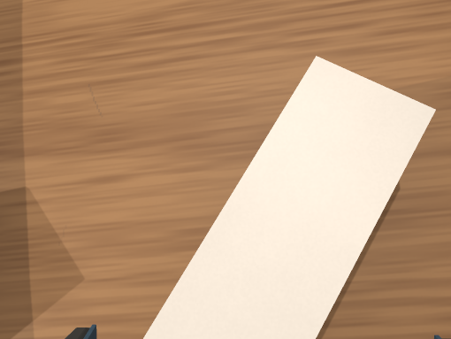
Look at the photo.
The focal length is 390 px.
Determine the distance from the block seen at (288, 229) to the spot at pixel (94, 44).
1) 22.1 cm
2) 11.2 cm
2
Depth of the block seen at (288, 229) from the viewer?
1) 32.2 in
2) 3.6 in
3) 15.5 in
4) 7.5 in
2
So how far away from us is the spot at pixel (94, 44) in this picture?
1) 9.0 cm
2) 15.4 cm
2
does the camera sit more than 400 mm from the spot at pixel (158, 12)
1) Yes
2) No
2
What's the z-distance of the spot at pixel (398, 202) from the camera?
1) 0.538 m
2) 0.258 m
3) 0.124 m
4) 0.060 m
3
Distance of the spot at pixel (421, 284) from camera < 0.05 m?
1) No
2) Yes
1
